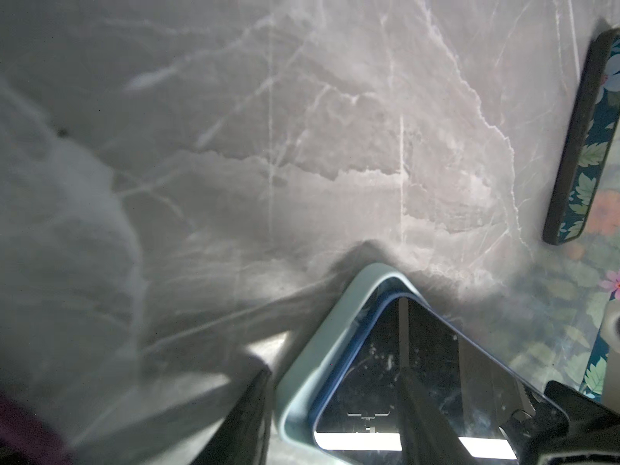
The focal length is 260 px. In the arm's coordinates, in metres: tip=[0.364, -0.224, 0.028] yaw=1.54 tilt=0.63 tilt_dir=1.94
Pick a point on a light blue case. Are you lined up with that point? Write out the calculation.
Light blue case: pixel (298, 386)
Spot straight below the gripper: (329, 379)
Error right in the image ≈ -0.011 m
Error up in the image ≈ 0.001 m
Image right, in the arm's axes = (cos(yaw), sin(yaw)) = (cos(1.54), sin(1.54)) = (0.031, 1.000)
Image up, in the arm's axes = (-sin(yaw), cos(yaw)) = (-1.000, 0.031)
Move = error right × image right + error up × image up = -0.011 × (0.031, 1.000) + 0.001 × (-1.000, 0.031) = (-0.001, -0.011) m
Target = tip + move = (0.364, -0.224) + (-0.001, -0.011) = (0.363, -0.235) m
Distance to move = √((-0.001)² + (-0.011)²) = 0.011 m
Lined up (within 0.02 m)? 0.011 < 0.02, so yes
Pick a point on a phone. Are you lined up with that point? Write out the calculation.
Phone: pixel (477, 391)
Spot straight below the gripper: (329, 379)
Error right in the image ≈ 0.084 m
Error up in the image ≈ -0.037 m
Image right, in the arm's axes = (cos(yaw), sin(yaw)) = (cos(1.54), sin(1.54)) = (0.031, 1.000)
Image up, in the arm's axes = (-sin(yaw), cos(yaw)) = (-1.000, 0.031)
Move = error right × image right + error up × image up = 0.084 × (0.031, 1.000) + (-0.037) × (-1.000, 0.031) = (0.040, 0.083) m
Target = tip + move = (0.364, -0.224) + (0.040, 0.083) = (0.404, -0.141) m
Distance to move = √(0.040² + 0.083²) = 0.092 m
Lined up (within 0.02 m)? 0.092 ≥ 0.02, so no
